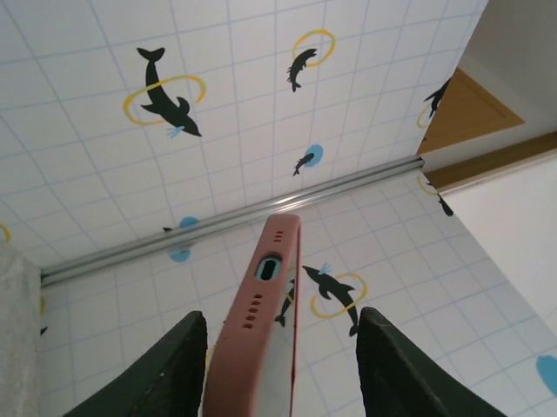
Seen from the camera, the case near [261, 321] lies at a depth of 92 millimetres.
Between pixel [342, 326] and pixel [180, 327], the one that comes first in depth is pixel [180, 327].
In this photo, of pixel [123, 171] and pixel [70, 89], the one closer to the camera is pixel [70, 89].
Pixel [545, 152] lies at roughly 1434 millimetres from the camera.
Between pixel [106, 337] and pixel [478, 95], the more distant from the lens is pixel [478, 95].
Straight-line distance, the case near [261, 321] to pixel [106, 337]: 701 millimetres.
